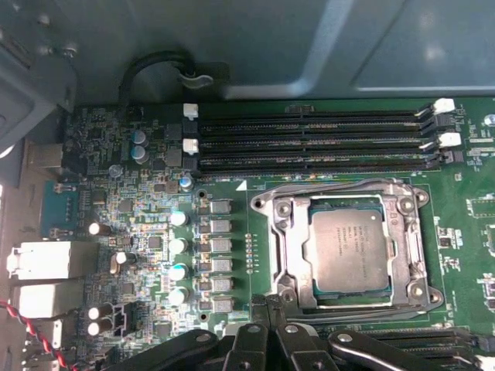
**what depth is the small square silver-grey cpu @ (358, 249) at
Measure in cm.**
approx. 16.3 cm

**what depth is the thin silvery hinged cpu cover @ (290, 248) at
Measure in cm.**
approx. 16.4 cm

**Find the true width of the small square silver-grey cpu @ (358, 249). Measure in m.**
approx. 0.044 m

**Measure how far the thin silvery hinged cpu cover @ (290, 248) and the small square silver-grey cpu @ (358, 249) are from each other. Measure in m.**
approx. 0.036 m

